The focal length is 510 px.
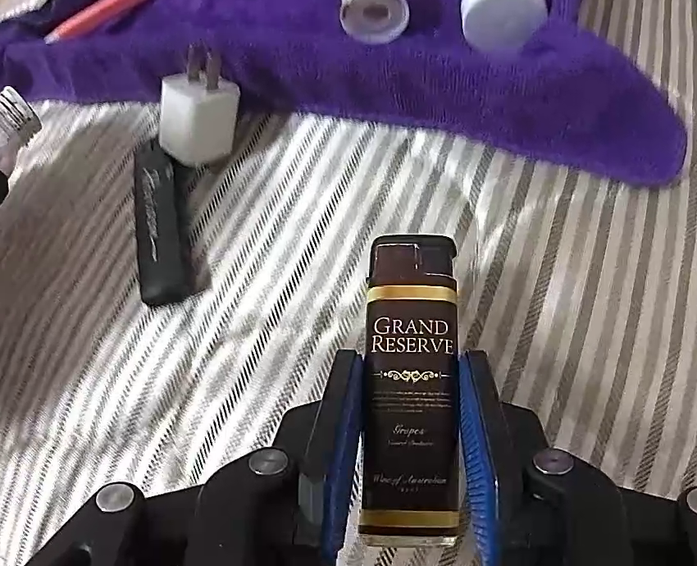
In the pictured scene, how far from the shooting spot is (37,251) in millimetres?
209

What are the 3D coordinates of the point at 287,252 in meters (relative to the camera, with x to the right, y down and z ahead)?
(-0.022, -0.011, 0.178)

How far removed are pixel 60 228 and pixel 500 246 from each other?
19.5 centimetres

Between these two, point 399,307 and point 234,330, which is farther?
point 234,330

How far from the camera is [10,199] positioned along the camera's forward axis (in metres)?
0.23

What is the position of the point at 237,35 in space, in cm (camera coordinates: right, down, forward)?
(-4.6, -9.6, 17.9)

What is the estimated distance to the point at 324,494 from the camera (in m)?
0.07

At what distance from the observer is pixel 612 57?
5.35 inches

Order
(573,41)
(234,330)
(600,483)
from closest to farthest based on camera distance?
(600,483) < (573,41) < (234,330)

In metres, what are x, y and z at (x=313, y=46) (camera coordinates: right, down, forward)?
(-0.014, -0.085, 0.168)

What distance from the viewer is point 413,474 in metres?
0.11

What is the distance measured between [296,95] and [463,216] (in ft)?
0.28

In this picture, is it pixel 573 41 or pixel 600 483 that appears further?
pixel 573 41

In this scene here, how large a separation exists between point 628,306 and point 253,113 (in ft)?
0.56

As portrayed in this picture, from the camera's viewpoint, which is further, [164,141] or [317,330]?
[164,141]

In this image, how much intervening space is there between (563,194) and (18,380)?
23.1cm

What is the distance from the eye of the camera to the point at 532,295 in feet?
0.50

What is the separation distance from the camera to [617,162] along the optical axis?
0.15 m

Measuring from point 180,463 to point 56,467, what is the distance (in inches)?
2.34

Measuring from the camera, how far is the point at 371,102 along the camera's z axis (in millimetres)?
180

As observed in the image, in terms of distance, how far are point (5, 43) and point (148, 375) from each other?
24.5 centimetres

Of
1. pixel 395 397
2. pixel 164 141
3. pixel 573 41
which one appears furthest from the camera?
pixel 164 141

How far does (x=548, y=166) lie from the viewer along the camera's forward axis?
16.7 cm
